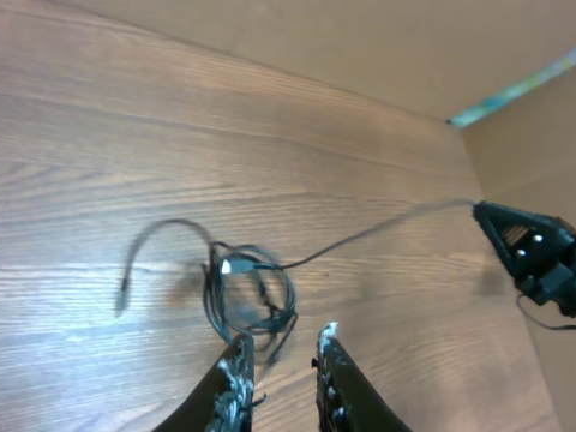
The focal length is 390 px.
Could you estimate how far pixel column 94, row 257 is from the camera? [m] Answer in a sentence.
Answer:
That's 0.459 m.
Based on this photo, what's the distance between pixel column 252, row 287 and pixel column 6, row 324? [m] Tell me briefly.
Answer:
Close to 0.290 m.
Could you estimate how far pixel column 533, row 340 is from the camera? [m] Answer in a sentence.
Answer:
It's roughly 0.948 m from the lens.
Which of pixel column 6, row 324 or pixel column 143, row 103 is the shorter distance from the camera? Answer in a sentence.
Answer:
The nearer one is pixel column 6, row 324.
Is pixel column 252, row 287 at a shallower depth than pixel column 570, row 41?
Answer:
yep
Measure how far pixel column 533, row 340 and pixel column 143, row 103 are from each other. [m] Answer in a sentence.
Answer:
That's roughly 1.017 m.
Where along the depth axis is pixel column 69, row 321, counting from the camera? [m] Tell me briefly.
Answer:
0.422 m from the camera.
